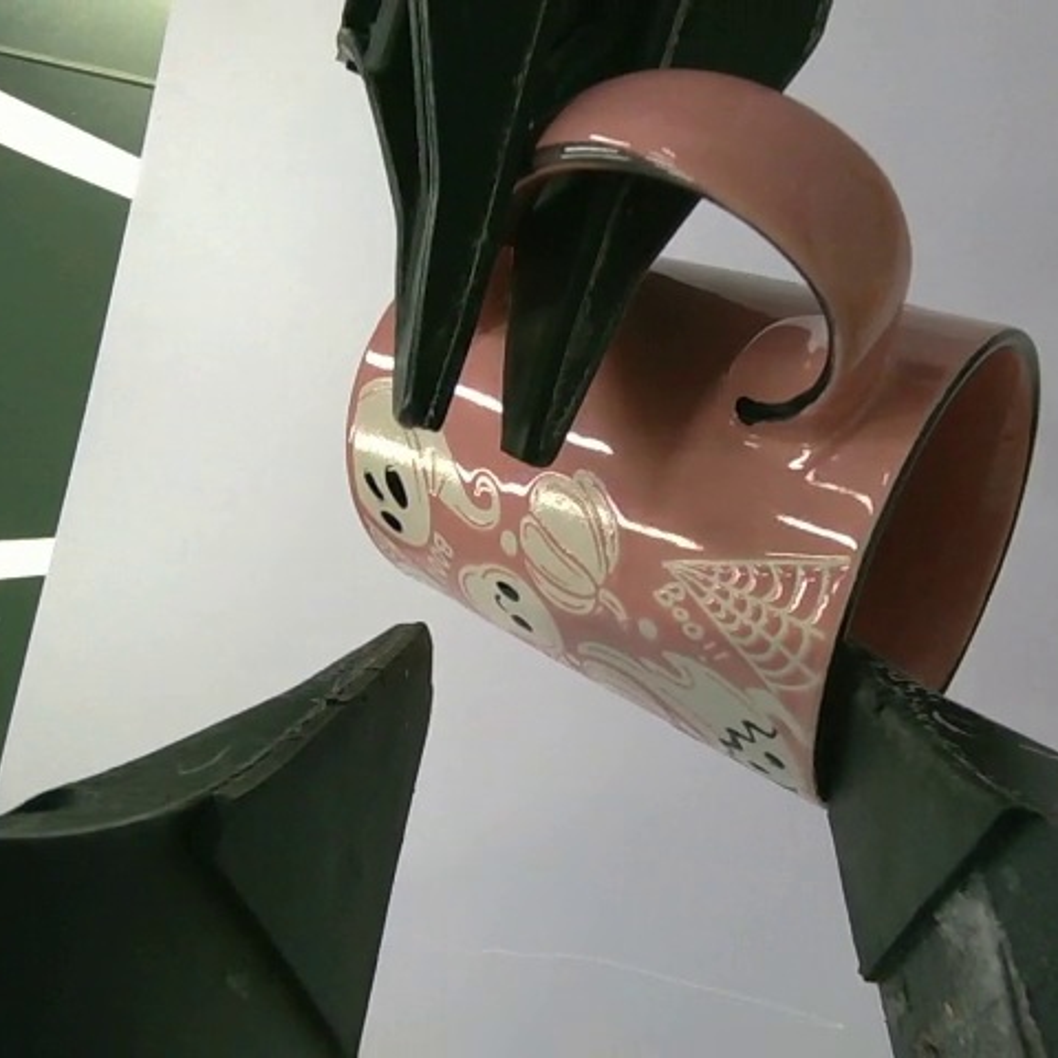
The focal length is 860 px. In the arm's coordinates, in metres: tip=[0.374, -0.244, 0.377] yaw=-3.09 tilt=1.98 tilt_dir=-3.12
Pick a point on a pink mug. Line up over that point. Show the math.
Pink mug: at (695, 556)
Going straight down, the gripper lands at: (616, 648)
Gap right in the image ~ 0.005 m
Gap up in the image ~ -0.025 m (measured parallel to the ground, though from here the point appears above the landing spot)
Image right, in the arm's axes = (cos(yaw), sin(yaw)) = (cos(-3.09), sin(-3.09)) = (-0.999, -0.052)
Image up, in the arm's axes = (-sin(yaw), cos(yaw)) = (0.052, -0.999)
Move = gap right * image right + gap up * image up = 0.005 * (-0.999, -0.052) + (-0.025) * (0.052, -0.999) = (-0.006, 0.025) m
Goal = tip + move = (0.374, -0.244) + (-0.006, 0.025) = (0.368, -0.219) m
Length of the move = sqrt((-0.006)**2 + 0.025**2) = 0.026 m
Already lined up (within 0.02 m)? 0.026 >= 0.02, so no
